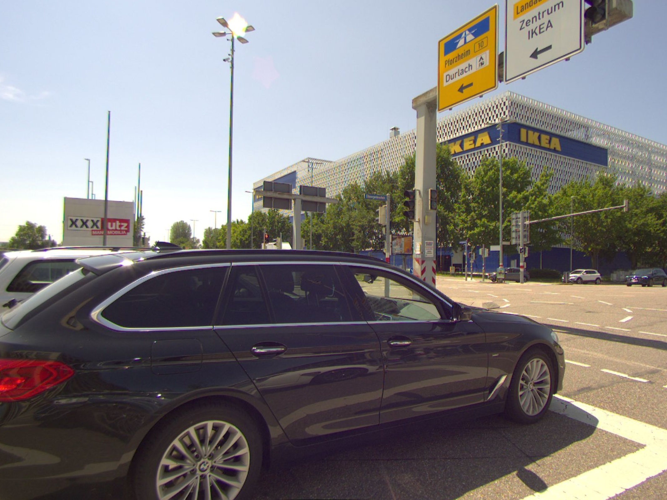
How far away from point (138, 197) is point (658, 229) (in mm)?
69070

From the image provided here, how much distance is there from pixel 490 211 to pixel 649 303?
38.8m

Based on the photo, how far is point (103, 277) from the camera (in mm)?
2109

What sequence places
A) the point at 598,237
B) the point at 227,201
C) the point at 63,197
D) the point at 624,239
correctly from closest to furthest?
the point at 227,201, the point at 63,197, the point at 598,237, the point at 624,239

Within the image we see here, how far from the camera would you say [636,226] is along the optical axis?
57.0 m

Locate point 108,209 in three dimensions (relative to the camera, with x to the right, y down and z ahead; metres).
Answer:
(-18.39, -3.14, 33.09)

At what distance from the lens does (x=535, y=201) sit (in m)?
49.2

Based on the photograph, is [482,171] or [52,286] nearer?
[52,286]

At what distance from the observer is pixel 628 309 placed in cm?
1212

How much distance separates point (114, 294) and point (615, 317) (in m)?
11.6

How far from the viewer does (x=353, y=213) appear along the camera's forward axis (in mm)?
76101

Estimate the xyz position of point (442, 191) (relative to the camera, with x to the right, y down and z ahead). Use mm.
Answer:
(17426, -9091, 66462)

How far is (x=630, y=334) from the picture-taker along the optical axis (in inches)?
311

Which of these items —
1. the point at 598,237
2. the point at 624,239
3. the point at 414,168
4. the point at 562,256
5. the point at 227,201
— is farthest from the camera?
the point at 562,256

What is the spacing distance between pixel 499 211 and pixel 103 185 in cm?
4410

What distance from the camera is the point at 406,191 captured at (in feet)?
37.0

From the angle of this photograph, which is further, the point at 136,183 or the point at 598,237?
the point at 598,237

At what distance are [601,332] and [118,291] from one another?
878 cm

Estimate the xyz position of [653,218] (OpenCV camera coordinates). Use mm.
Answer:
(39231, -3722, 51340)

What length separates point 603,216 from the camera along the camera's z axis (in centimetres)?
4933

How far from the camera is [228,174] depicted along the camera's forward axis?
75.9ft

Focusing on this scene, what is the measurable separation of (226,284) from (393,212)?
6761 cm
